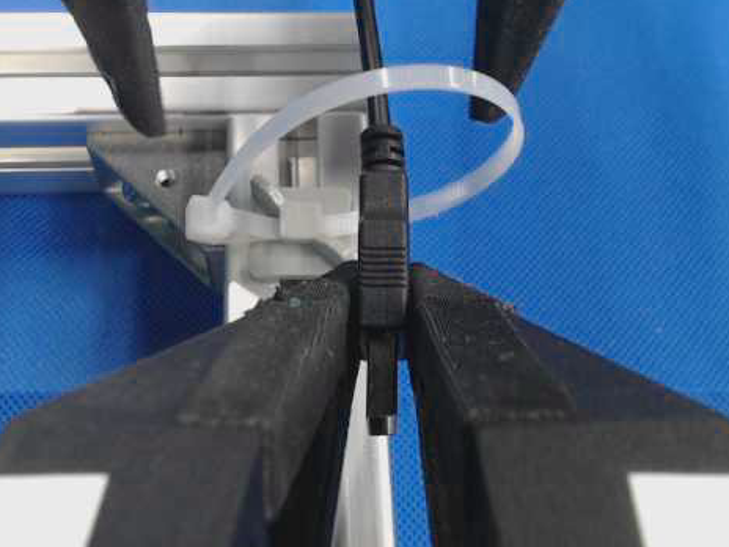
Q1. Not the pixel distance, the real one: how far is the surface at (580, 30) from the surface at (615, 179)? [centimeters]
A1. 4.7

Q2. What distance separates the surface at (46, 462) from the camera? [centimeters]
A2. 7.0

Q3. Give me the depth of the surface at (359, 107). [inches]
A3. 8.4

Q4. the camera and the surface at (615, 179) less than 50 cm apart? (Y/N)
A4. Y

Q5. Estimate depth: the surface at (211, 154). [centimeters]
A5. 21.4

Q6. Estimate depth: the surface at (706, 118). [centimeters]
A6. 25.7

